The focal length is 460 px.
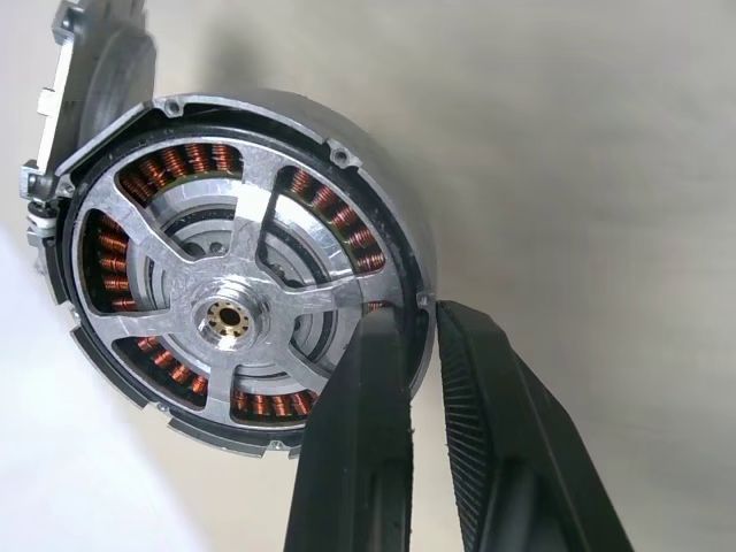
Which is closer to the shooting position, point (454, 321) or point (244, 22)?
point (454, 321)

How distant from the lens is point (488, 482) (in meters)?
0.063

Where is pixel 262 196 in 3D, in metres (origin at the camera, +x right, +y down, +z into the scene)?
(-0.021, -0.016, 0.091)

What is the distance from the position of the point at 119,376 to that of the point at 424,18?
0.424ft

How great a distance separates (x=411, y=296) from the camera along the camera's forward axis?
9.8cm

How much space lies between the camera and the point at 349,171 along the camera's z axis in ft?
0.294

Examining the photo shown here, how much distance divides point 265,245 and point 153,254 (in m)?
0.025

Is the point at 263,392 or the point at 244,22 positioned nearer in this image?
the point at 263,392

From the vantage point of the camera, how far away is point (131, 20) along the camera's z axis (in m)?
0.111

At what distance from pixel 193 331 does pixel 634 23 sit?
12.4 centimetres

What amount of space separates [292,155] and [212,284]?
3.4cm

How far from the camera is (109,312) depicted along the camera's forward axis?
11.1 cm

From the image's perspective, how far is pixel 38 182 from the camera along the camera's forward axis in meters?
0.095

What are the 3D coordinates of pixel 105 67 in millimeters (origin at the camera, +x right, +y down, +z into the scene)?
(-61, -49, 105)

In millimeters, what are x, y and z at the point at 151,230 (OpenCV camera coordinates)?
(-46, -10, 96)

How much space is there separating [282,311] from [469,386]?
1.82 inches

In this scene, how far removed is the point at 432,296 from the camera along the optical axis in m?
0.098

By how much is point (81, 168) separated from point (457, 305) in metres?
0.085

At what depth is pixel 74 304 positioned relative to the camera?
10.8cm

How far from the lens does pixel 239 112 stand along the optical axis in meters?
0.087

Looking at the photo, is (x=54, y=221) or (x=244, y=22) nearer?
(x=54, y=221)
